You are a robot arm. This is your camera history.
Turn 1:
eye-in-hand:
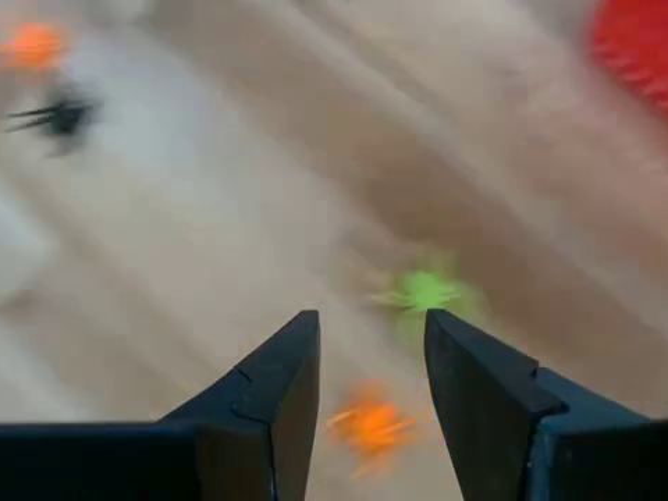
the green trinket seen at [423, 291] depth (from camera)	162 mm
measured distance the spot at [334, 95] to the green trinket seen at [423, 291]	80 mm
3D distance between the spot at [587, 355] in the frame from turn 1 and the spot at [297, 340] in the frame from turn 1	118 mm
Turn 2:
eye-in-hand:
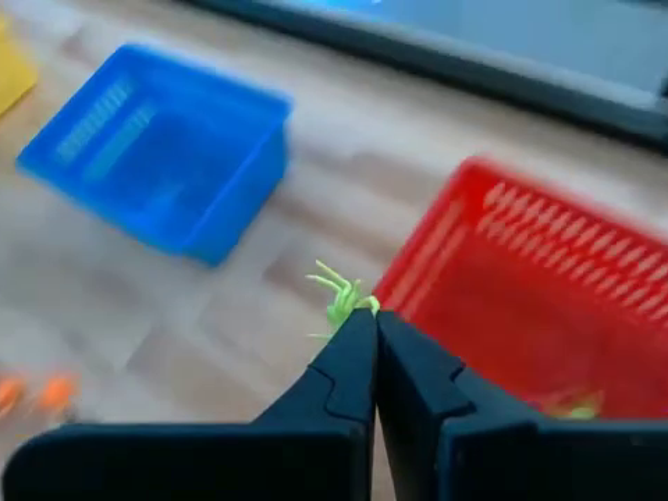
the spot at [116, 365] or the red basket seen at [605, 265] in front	the red basket seen at [605, 265]
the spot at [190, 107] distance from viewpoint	337 mm
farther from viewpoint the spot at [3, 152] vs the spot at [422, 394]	the spot at [3, 152]
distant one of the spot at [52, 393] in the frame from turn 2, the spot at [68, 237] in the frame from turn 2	the spot at [68, 237] in the frame from turn 2
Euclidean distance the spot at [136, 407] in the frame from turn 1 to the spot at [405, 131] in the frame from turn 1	147 mm
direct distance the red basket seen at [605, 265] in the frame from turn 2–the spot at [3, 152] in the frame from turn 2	459 mm
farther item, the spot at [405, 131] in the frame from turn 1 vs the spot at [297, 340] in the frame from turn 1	the spot at [405, 131] in the frame from turn 1
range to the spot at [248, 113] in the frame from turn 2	300 mm
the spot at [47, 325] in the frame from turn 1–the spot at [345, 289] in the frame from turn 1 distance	121 mm
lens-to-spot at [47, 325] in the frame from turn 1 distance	181 mm
